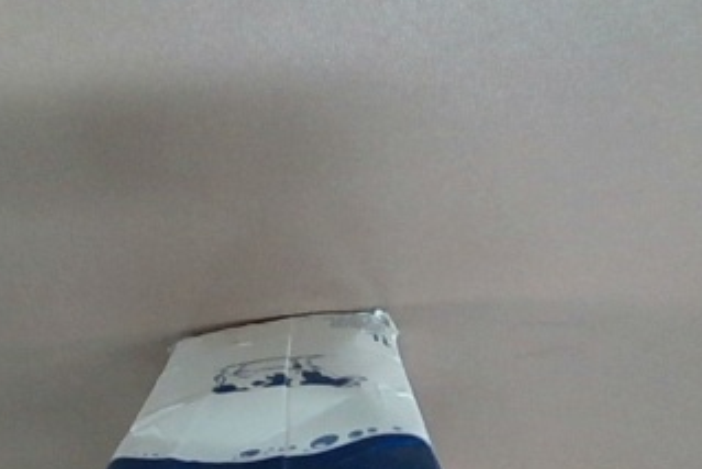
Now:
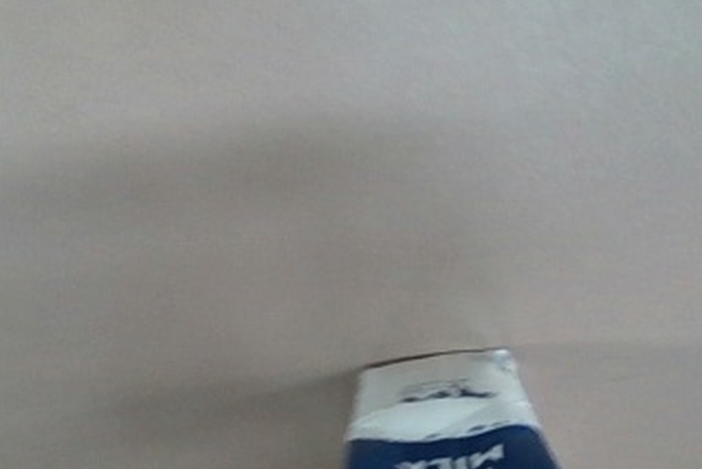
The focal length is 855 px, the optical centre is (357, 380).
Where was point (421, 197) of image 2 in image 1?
[257, 77]
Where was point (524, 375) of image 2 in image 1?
[408, 347]
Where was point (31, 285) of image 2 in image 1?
out of view
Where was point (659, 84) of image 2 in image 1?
out of view
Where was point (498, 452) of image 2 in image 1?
out of view
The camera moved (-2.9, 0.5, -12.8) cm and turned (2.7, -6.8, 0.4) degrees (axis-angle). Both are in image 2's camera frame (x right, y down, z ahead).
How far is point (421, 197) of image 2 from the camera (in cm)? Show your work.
Same point in image 1: (257, 77)
Lens distortion: small
Corrected for the turn = (257, 77) rotated by (-2.7, 6.8, -0.4) degrees = (358, 124)
Disparity in y = 124 - 197 = -73 px
Pixels from centre = 124 - 380 = -256 px
Depth = (focal length * move down - pixels from centre * move ahead) / disparity = (855 * 0.5 - (-256) * (-12.8)) / (-73) = (427.5 - 3276.8) / (-73) = -2849.3 / (-73) = 39.0 cm
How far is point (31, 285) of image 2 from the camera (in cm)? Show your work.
Same point in image 1: out of view, so can't triangulate
Depth: about 40.9 cm
